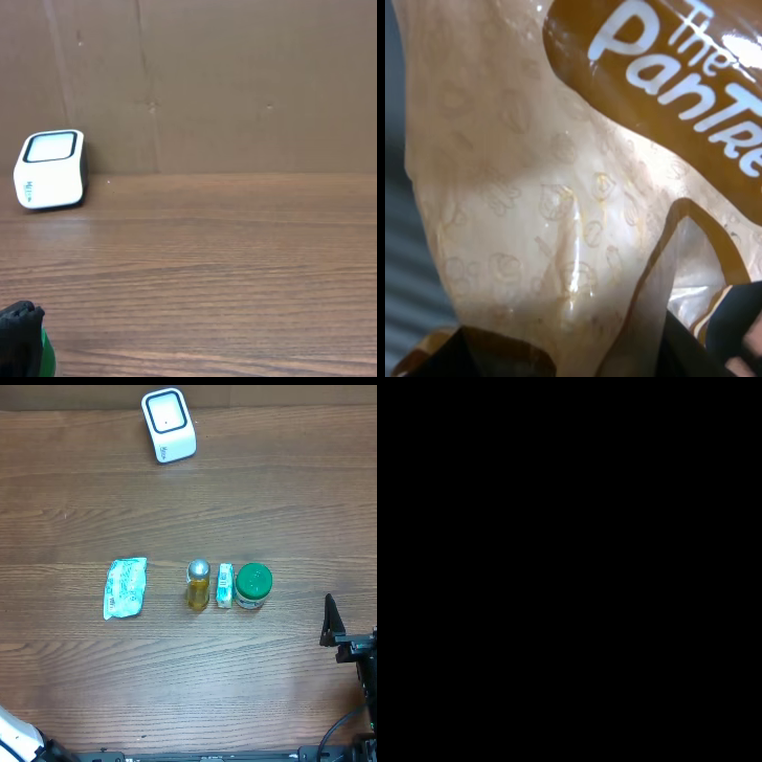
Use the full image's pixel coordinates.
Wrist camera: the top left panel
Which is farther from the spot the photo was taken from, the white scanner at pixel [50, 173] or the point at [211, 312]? The white scanner at pixel [50, 173]
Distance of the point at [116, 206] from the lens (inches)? About 21.7 inches
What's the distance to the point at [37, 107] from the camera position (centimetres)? About 64.5 centimetres
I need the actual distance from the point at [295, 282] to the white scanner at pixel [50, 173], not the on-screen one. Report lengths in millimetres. About 364 millimetres
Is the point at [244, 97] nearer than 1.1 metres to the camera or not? Yes
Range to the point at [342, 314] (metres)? About 0.317 metres
